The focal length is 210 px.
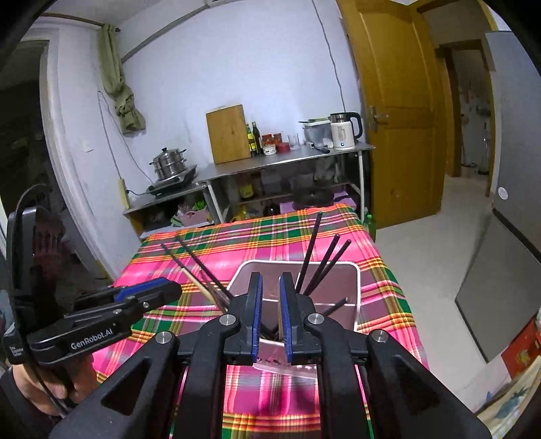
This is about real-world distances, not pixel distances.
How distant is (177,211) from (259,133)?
0.868m

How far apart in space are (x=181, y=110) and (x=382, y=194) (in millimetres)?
1732

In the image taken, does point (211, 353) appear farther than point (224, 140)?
No

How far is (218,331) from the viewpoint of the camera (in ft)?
0.234

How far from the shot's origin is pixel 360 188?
1307 mm

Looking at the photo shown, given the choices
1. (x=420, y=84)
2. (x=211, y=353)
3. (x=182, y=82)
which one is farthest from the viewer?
(x=182, y=82)

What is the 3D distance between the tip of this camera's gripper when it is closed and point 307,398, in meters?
0.211

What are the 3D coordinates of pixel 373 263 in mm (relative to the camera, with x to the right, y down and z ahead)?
(209, 73, 374)

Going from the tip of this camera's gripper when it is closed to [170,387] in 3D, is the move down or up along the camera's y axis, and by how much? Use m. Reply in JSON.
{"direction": "down", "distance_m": 0.020}

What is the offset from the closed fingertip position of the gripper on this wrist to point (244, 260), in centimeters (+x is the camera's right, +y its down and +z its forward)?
(-5.8, 4.4, 36.1)

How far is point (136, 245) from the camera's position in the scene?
141.2cm

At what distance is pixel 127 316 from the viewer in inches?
4.19

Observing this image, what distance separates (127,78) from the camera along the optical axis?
3.809ft

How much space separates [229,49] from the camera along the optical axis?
1.172 m

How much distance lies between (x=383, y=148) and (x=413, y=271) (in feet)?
2.847

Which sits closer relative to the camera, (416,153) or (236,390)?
(236,390)

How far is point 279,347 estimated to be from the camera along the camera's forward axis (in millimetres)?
191

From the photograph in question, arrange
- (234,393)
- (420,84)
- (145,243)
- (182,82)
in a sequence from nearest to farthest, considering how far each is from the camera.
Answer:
(234,393) → (145,243) → (420,84) → (182,82)

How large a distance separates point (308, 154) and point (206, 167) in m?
0.880

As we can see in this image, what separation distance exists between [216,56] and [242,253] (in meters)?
1.608

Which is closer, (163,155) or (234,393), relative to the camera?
(234,393)

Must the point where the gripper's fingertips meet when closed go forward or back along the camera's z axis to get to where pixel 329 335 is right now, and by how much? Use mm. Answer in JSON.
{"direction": "back", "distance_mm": 60}

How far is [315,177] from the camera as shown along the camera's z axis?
1.560 m

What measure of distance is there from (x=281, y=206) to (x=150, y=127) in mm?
1334

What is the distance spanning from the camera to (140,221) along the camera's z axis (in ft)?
4.750

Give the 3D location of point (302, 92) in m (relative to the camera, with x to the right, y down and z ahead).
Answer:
(0.265, -1.042, 1.362)

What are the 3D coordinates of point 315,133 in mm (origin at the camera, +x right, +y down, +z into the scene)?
(332, -665, 1357)
